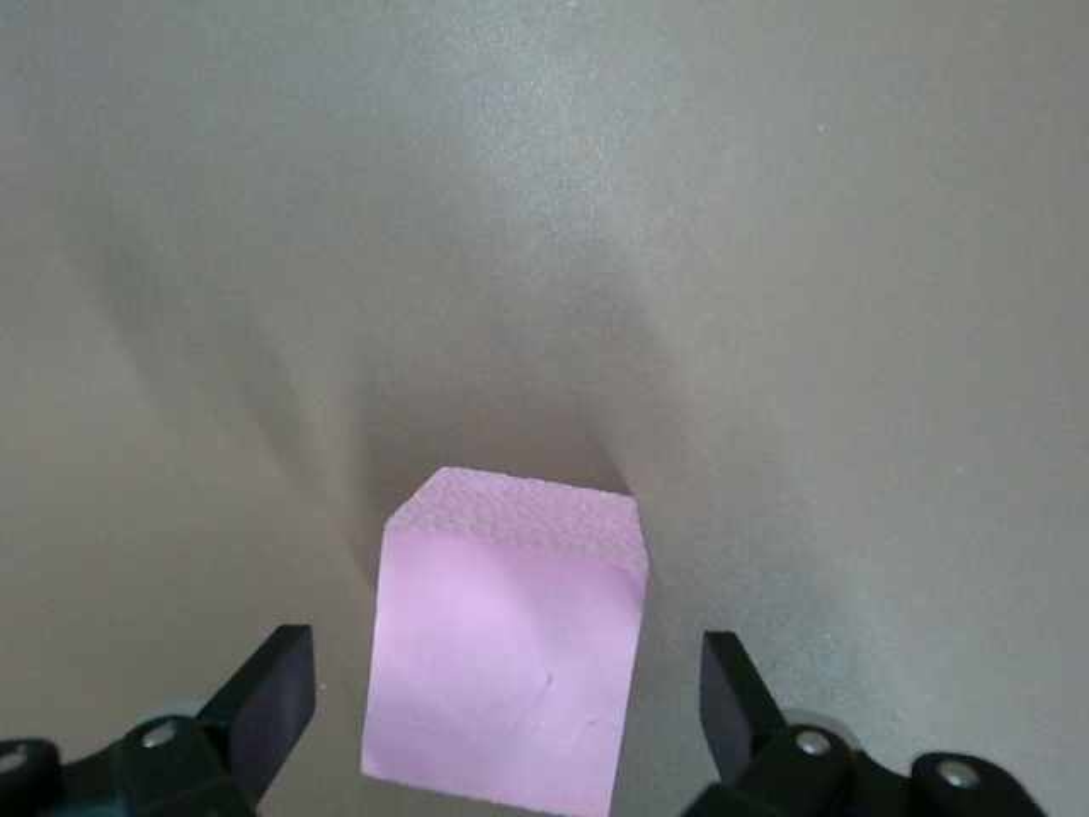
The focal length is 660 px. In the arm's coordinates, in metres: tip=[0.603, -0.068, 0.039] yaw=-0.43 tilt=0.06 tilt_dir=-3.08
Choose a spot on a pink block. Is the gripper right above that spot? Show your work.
Pink block: at (513, 579)
Where the gripper would land: (508, 665)
Offset right in the picture ≈ 0.003 m
Offset up in the picture ≈ 0.028 m
Picture right, in the arm's axes = (cos(yaw), sin(yaw)) = (cos(-0.43), sin(-0.43)) = (0.909, -0.417)
Picture up, in the arm's axes = (-sin(yaw), cos(yaw)) = (0.417, 0.909)
Move = offset right × picture right + offset up × picture up = 0.003 × (0.909, -0.417) + 0.028 × (0.417, 0.909) = (0.014, 0.024) m
Goal = tip + move = (0.603, -0.068) + (0.014, 0.024) = (0.617, -0.044) m
Distance to move = √(0.014² + 0.024²) = 0.028 m
Lined up (within 0.02 m)? 0.028 ≥ 0.02, so no
